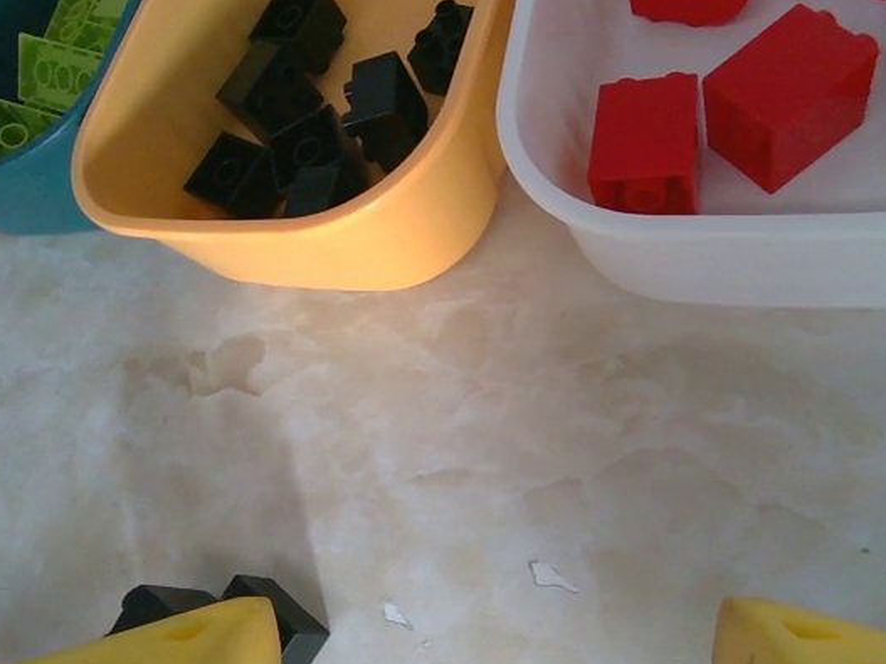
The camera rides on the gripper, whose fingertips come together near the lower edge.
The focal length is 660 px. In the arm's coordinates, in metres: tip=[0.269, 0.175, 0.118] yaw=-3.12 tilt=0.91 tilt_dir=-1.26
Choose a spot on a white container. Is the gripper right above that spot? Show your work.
White container: pixel (883, 224)
Where the gripper would land: (626, 648)
Offset right in the image ≈ 0.073 m
Offset up in the image ≈ 0.081 m
Image right, in the arm's axes = (cos(yaw), sin(yaw)) = (cos(-3.12), sin(-3.12)) = (-1.000, -0.022)
Image up, in the arm's axes = (-sin(yaw), cos(yaw)) = (0.022, -1.000)
Move = offset right × image right + offset up × image up = 0.073 × (-1.000, -0.022) + 0.081 × (0.022, -1.000) = (-0.071, -0.083) m
Target = tip + move = (0.269, 0.175) + (-0.071, -0.083) = (0.198, 0.092) m
Length of the move = √((-0.071)² + (-0.083)²) = 0.109 m
Lined up (within 0.02 m)? 0.109 ≥ 0.02, so no
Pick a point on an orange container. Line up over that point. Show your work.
Orange container: pixel (153, 118)
Where the gripper would land: (626, 648)
Offset right in the image ≈ -0.170 m
Offset up in the image ≈ 0.205 m
Image right, in the arm's axes = (cos(yaw), sin(yaw)) = (cos(-3.12), sin(-3.12)) = (-1.000, -0.022)
Image up, in the arm's axes = (-sin(yaw), cos(yaw)) = (0.022, -1.000)
Move = offset right × image right + offset up × image up = -0.170 × (-1.000, -0.022) + 0.205 × (0.022, -1.000) = (0.175, -0.201) m
Target = tip + move = (0.269, 0.175) + (0.175, -0.201) = (0.444, -0.026) m
Length of the move = √(0.175² + (-0.201)²) = 0.267 m
Lined up before moving (within 0.02 m)? 0.267 ≥ 0.02, so no
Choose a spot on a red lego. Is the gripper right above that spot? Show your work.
Red lego: pixel (789, 96)
Where the gripper would land: (626, 648)
Offset right in the image ≈ 0.066 m
Offset up in the image ≈ 0.149 m
Image right, in the arm's axes = (cos(yaw), sin(yaw)) = (cos(-3.12), sin(-3.12)) = (-1.000, -0.022)
Image up, in the arm's axes = (-sin(yaw), cos(yaw)) = (0.022, -1.000)
Move = offset right × image right + offset up × image up = 0.066 × (-1.000, -0.022) + 0.149 × (0.022, -1.000) = (-0.063, -0.150) m
Target = tip + move = (0.269, 0.175) + (-0.063, -0.150) = (0.206, 0.025) m
Length of the move = √((-0.063)² + (-0.150)²) = 0.163 m
Lined up (within 0.02 m)? 0.163 ≥ 0.02, so no
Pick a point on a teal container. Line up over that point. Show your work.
Teal container: pixel (19, 194)
Where the gripper would land: (626, 648)
Offset right in the image ≈ -0.241 m
Offset up in the image ≈ 0.185 m
Image right, in the arm's axes = (cos(yaw), sin(yaw)) = (cos(-3.12), sin(-3.12)) = (-1.000, -0.022)
Image up, in the arm's axes = (-sin(yaw), cos(yaw)) = (0.022, -1.000)
Move = offset right × image right + offset up × image up = -0.241 × (-1.000, -0.022) + 0.185 × (0.022, -1.000) = (0.245, -0.180) m
Target = tip + move = (0.269, 0.175) + (0.245, -0.180) = (0.514, -0.005) m
Length of the move = √(0.245² + (-0.180)²) = 0.304 m
Lined up before moving (within 0.02 m)? 0.304 ≥ 0.02, so no
